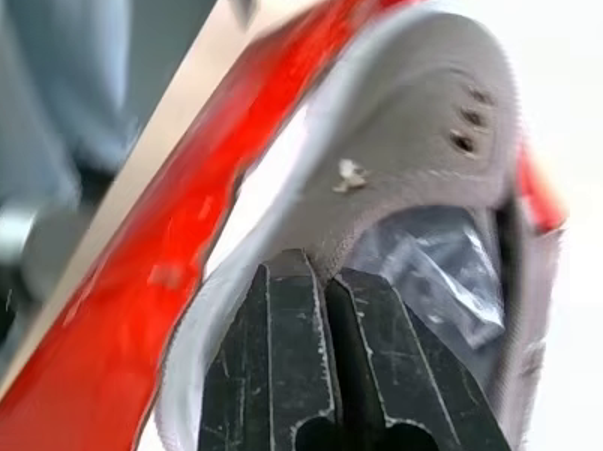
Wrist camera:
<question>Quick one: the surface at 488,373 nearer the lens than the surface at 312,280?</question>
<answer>no</answer>
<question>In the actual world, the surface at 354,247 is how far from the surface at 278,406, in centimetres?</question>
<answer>around 5.4 cm</answer>
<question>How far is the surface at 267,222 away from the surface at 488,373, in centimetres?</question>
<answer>around 6.1 cm</answer>
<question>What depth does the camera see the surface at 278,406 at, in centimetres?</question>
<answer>around 6.1 cm</answer>
